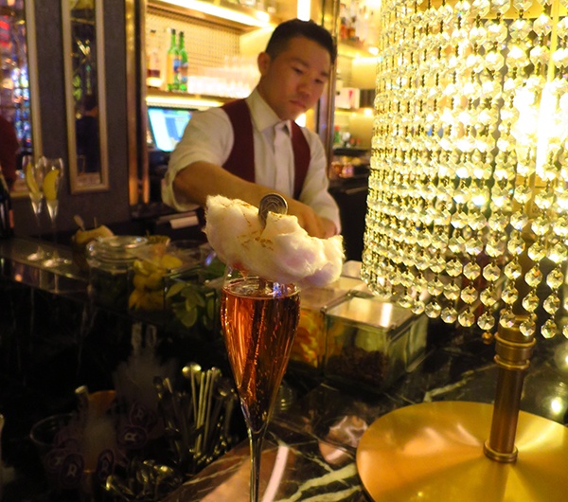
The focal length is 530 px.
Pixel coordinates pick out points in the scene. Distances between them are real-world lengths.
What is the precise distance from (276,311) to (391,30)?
28 cm

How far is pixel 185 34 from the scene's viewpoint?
2.89m

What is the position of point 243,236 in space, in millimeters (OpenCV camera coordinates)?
(-32, -12, 427)

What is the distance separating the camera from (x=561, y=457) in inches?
25.2

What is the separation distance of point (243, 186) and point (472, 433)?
734 millimetres

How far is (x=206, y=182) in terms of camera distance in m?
1.39

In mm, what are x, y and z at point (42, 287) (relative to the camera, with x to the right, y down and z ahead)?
(-592, 89, 1298)

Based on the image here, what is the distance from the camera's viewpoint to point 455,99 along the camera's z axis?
43cm

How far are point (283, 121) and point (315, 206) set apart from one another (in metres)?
0.35

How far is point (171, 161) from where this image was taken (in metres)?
1.55

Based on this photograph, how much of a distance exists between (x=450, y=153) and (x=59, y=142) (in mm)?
2096

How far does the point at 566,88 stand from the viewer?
0.39 m

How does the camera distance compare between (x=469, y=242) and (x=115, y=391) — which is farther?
(x=115, y=391)

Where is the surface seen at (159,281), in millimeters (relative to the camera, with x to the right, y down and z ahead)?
(-245, 60, 1042)

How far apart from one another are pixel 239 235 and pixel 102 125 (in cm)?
210

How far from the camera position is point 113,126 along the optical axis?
237cm

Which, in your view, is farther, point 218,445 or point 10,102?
point 10,102

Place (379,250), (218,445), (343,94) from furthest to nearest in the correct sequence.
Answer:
(343,94)
(218,445)
(379,250)

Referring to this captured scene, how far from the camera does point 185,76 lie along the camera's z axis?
270cm

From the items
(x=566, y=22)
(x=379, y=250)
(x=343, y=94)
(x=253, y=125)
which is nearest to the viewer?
(x=566, y=22)

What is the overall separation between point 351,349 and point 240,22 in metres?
2.60

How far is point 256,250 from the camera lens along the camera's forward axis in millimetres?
418

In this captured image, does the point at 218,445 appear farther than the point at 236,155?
No
